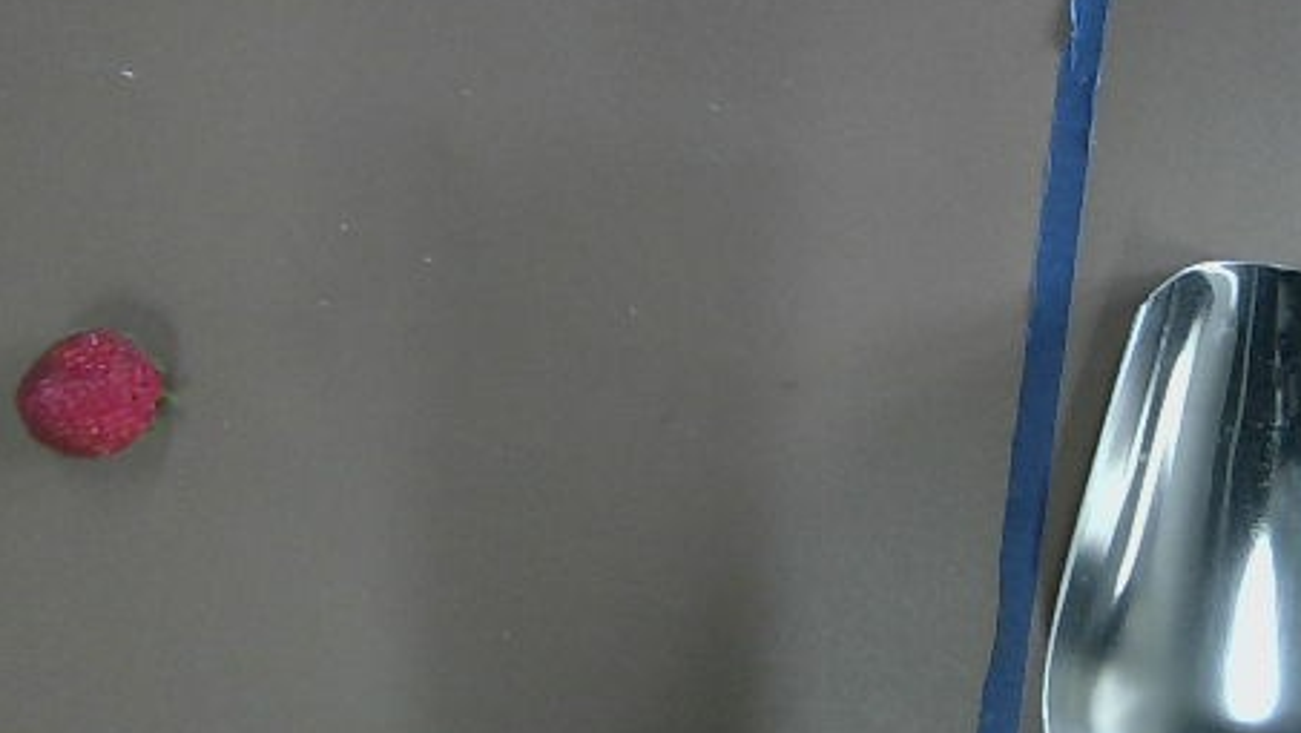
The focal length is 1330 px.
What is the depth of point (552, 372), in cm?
33.6
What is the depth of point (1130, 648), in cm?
31.3
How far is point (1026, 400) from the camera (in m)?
0.330
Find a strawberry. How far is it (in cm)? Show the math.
Location: (90, 389)
Endpoints: (41, 357), (144, 435)
Size in pixels = sqrt((144 - 41)**2 + (435 - 357)**2) = 129 px
Real size ~ 3.0 cm
Distance from the camera = focal length * real size / size in pixels = 1330 * 3.0 / 129 = 30.9 cm
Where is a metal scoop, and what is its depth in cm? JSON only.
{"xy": [1270, 587], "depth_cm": 31.1}
